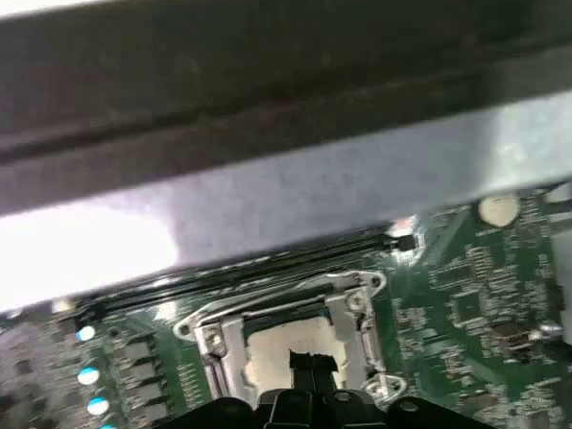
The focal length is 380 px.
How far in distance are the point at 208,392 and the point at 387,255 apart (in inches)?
4.36

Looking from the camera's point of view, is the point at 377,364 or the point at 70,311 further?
the point at 377,364

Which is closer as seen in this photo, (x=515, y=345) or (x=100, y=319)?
(x=100, y=319)

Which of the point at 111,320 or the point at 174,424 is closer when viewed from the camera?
the point at 174,424

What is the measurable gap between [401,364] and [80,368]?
6.21 inches

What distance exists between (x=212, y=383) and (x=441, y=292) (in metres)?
0.123

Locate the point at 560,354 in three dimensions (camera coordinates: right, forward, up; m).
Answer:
(0.147, 0.198, -0.075)

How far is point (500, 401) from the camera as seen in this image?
203 mm

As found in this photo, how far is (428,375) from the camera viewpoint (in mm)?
197

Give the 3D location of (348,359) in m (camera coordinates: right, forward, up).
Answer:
(0.031, 0.184, -0.071)

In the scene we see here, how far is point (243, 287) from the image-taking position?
180mm

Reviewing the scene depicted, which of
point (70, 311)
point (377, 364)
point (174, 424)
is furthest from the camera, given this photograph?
point (377, 364)

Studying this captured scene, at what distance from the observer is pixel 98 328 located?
0.573ft

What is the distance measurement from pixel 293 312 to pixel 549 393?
0.511ft

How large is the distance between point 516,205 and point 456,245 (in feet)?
0.119

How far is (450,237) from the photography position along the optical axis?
0.192m

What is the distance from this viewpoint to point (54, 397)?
175 millimetres

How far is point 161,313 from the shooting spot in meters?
0.178

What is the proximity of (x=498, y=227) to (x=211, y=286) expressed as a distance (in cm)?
14.8

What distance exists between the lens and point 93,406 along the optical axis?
0.176 m

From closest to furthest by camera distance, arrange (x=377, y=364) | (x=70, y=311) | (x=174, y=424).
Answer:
(x=174, y=424), (x=70, y=311), (x=377, y=364)

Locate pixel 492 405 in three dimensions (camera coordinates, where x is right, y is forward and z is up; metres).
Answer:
(0.113, 0.203, -0.105)

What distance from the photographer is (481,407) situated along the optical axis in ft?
0.663
